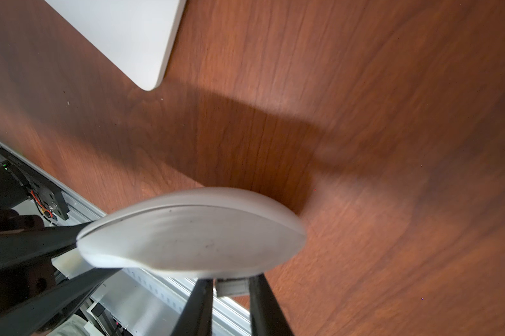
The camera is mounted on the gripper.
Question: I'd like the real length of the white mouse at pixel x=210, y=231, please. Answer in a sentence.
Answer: I make the white mouse at pixel x=210, y=231 about 10.4 cm.

